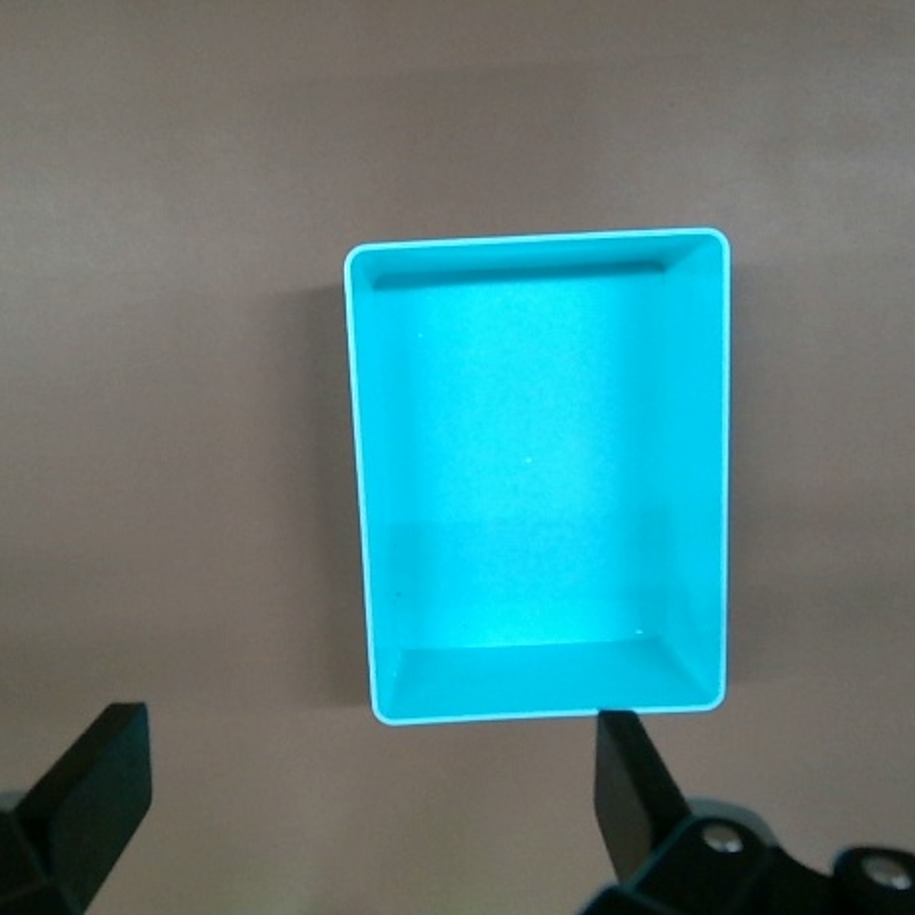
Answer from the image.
Input: Looking at the image, is the teal bin at (540, 374) situated on the gripper's left or right?
Output: Right
Input: Compute the up-down displacement of the teal bin at (540, 374) from the gripper's pointing axis in the gripper's own frame. Use centimeters. Round it. Don't use digits.
Output: Up seven centimetres
Input: How far is the teal bin at (540, 374) in front of your fingers, counting only the gripper's forward direction (centimeters)? Round it. Don't use digits.
Output: Forty-two centimetres
